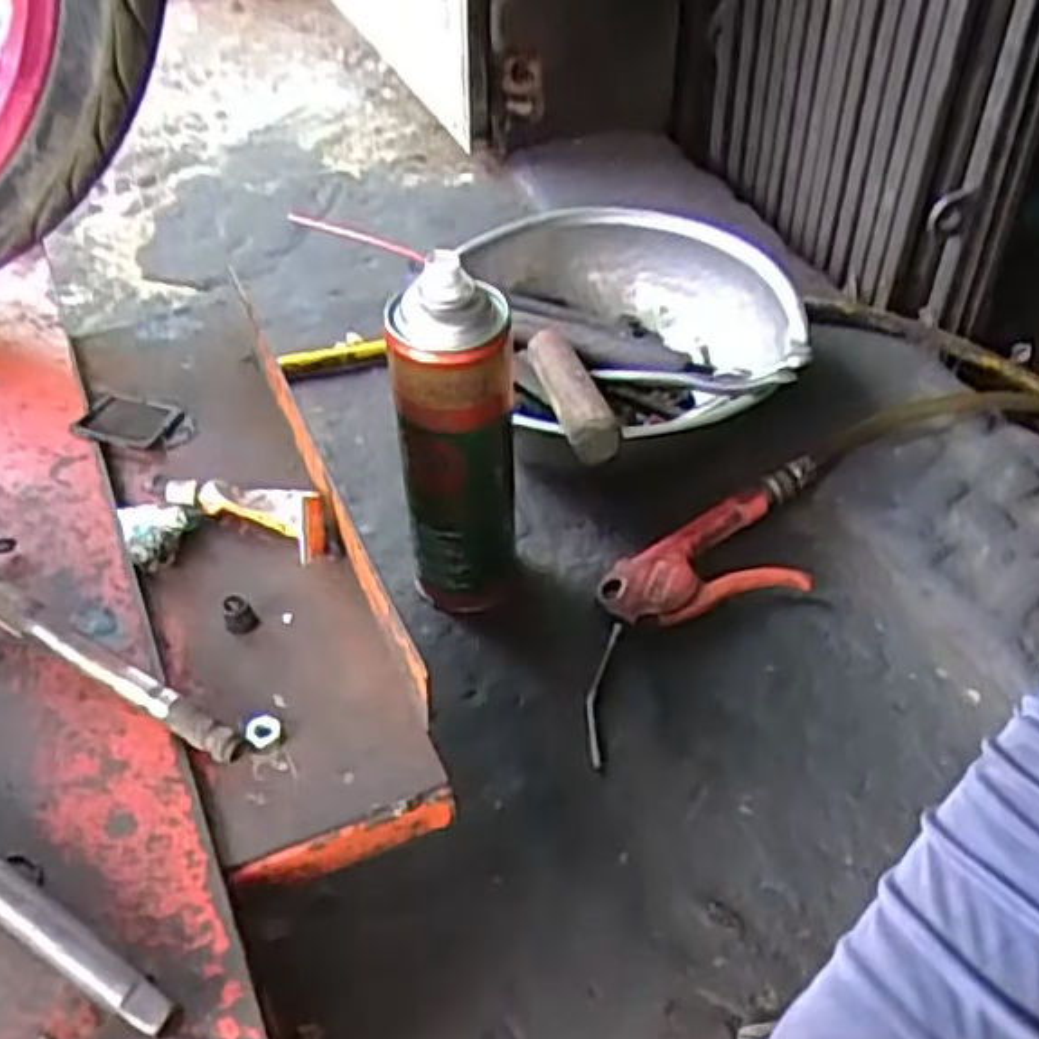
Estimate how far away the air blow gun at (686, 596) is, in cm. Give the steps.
Opposite edges: (811, 455), (596, 770)
Real span ≈ 23.7 cm
Span in the image = √((811 − 596)² + (770 − 455)²) = 381 px
Focal length ≈ 1080 px
Depth = focal length × real span / span in the image = 1080 × 23.7 / 381 = 67.2 cm
